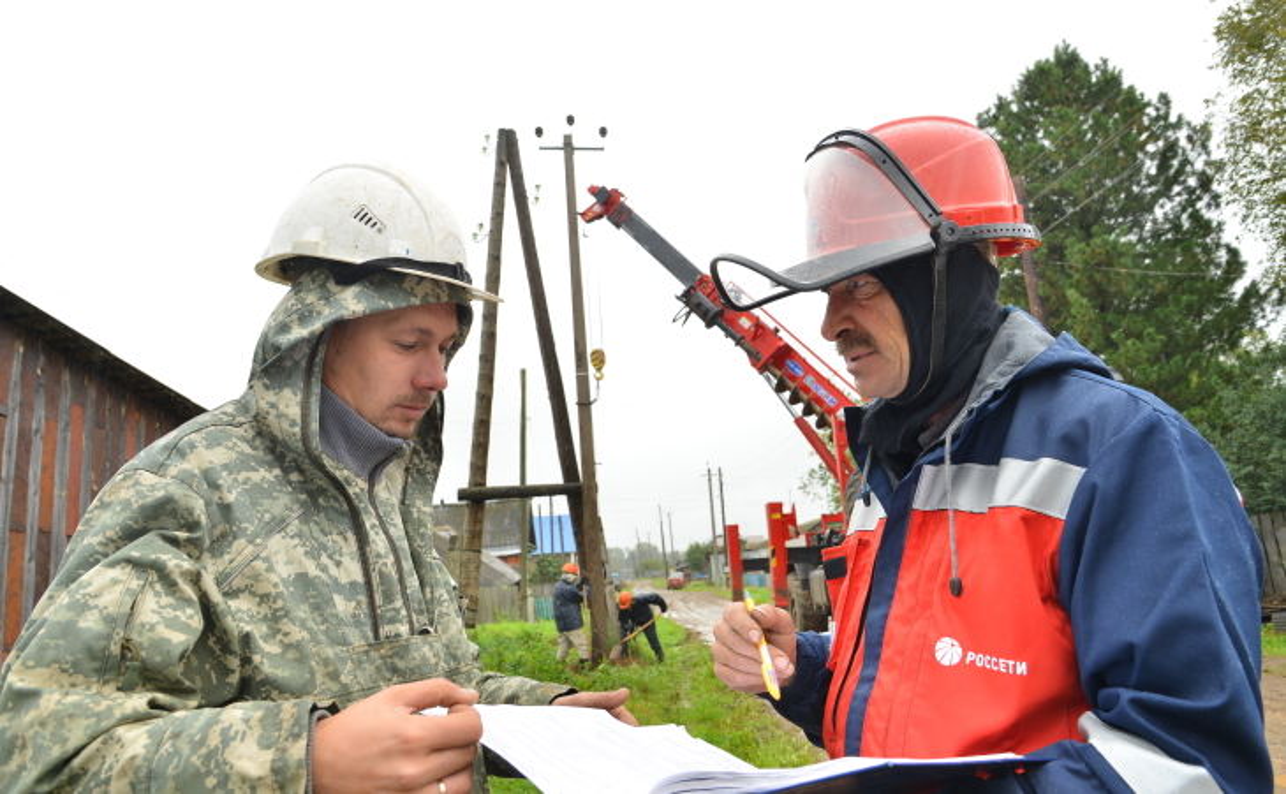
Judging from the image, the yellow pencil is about five inches long.
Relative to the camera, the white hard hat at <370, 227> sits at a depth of forty-eight inches.
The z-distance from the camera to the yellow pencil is forty inches.
